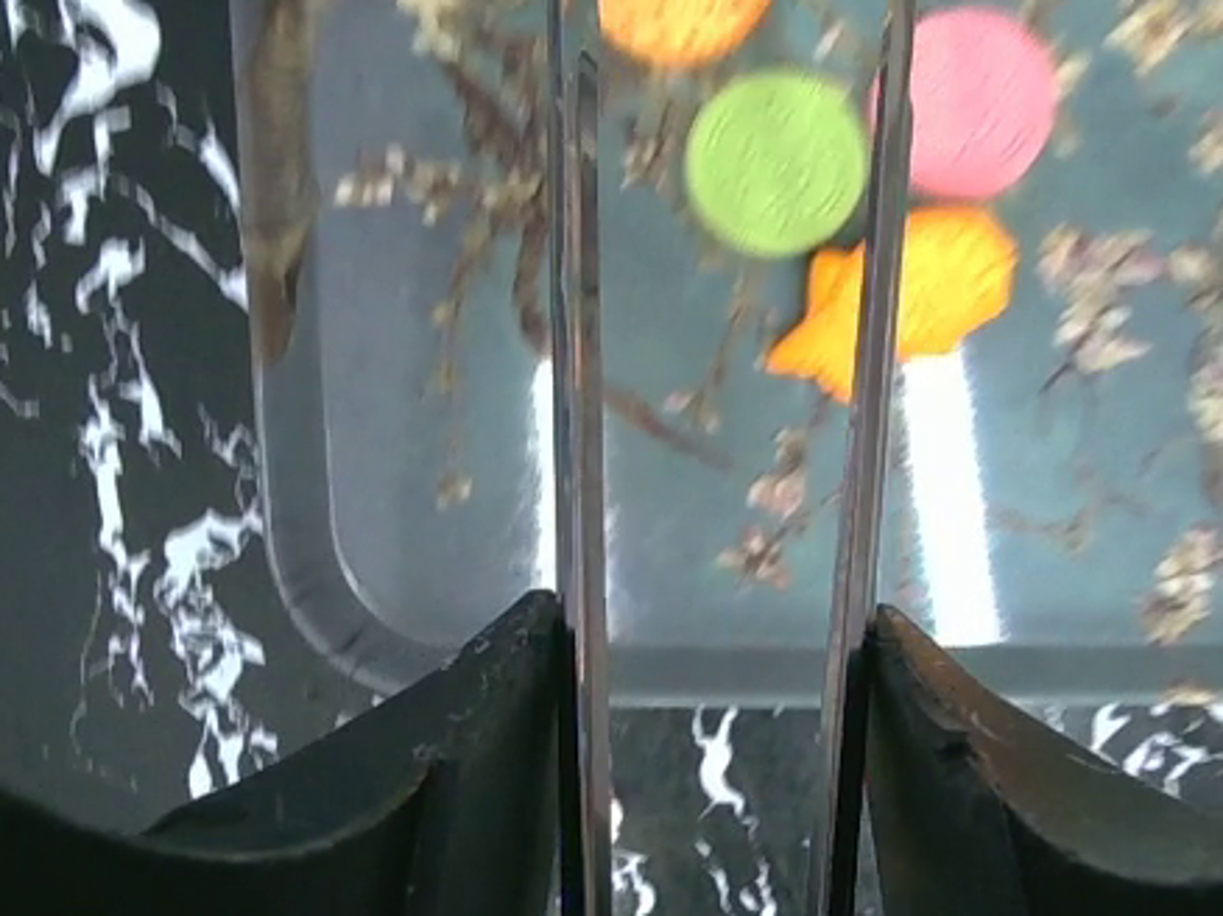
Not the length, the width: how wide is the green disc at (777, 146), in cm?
4cm

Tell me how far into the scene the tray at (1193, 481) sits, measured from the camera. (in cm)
28cm

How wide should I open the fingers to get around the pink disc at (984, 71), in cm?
3cm

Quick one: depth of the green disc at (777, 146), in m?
0.26m

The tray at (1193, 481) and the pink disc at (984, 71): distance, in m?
0.12m

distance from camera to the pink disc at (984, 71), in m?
0.26m

